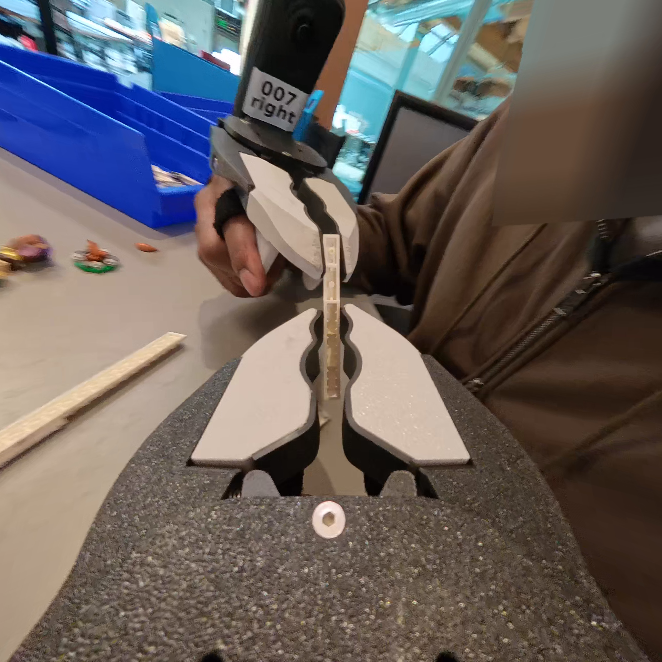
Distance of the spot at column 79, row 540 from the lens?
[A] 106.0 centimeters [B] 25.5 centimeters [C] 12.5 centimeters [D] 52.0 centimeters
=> C
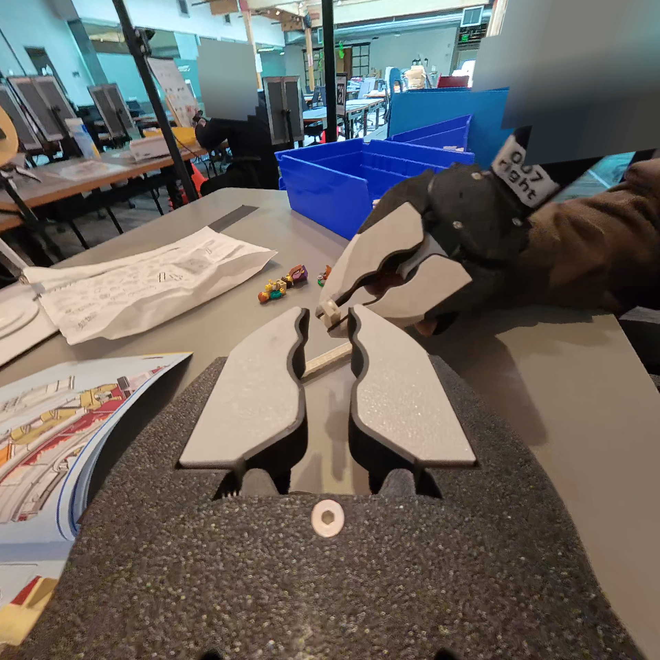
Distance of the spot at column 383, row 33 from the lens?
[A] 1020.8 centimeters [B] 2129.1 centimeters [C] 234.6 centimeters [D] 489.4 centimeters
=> D
